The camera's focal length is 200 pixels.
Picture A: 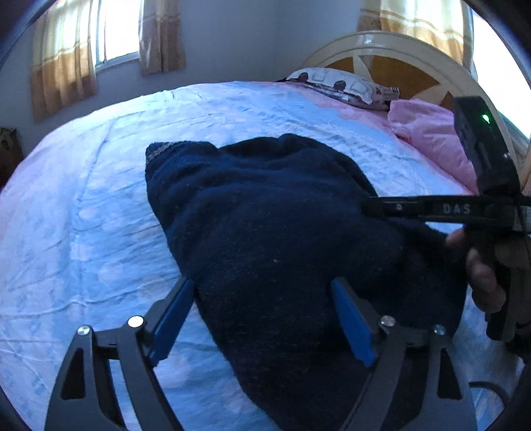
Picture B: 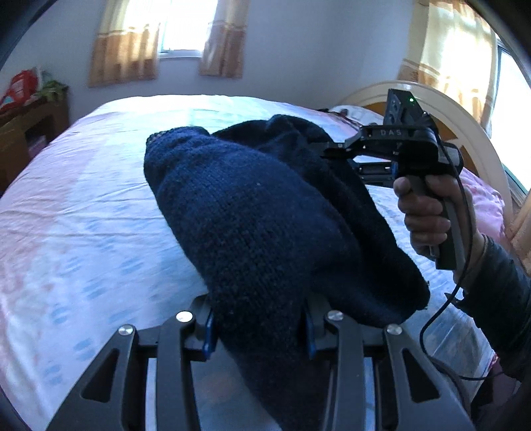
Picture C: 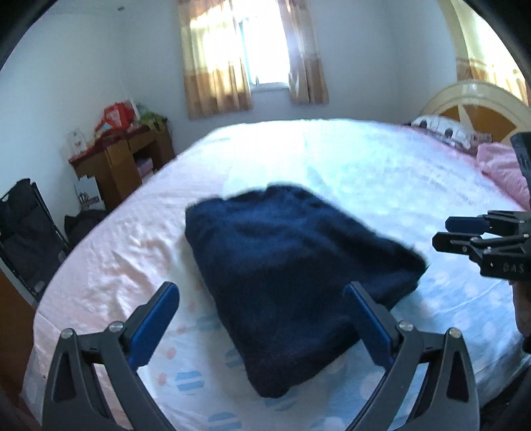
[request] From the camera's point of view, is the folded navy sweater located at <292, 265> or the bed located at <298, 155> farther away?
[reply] The bed
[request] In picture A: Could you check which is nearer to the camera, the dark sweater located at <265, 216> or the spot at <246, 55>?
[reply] The dark sweater located at <265, 216>
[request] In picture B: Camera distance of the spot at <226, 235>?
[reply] 9.1cm
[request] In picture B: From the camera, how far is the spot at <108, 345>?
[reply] 4.8cm
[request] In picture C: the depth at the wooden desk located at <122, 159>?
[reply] 141.1cm
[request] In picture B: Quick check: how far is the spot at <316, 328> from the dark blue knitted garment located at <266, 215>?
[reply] 5.5cm
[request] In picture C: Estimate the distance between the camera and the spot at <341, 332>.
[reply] 15.1cm
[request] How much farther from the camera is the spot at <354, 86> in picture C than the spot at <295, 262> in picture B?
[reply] 156.3cm
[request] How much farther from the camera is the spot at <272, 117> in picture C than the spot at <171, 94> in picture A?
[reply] 121.6cm
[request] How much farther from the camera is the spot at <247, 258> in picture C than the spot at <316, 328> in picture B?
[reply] 14.6cm
